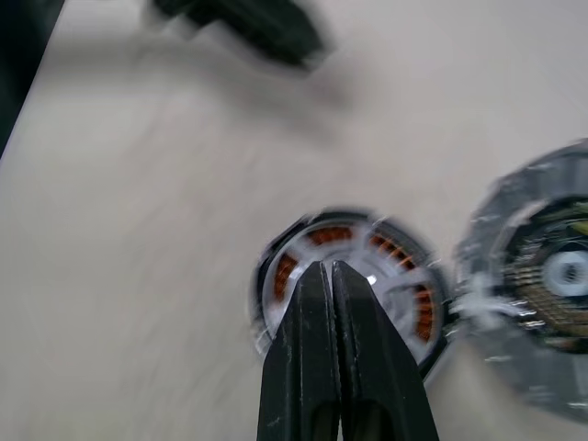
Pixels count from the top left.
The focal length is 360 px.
Q: So how far away from us is the surface at (197, 242) in this picture, in centimeters? Number only.
A: 18.1
Q: does the camera sit more than 40 centimeters from the surface at (196, 341)
A: no
Q: How far off is the surface at (175, 365) from whoever took this picture, in centimeters? Number only.
A: 14.8
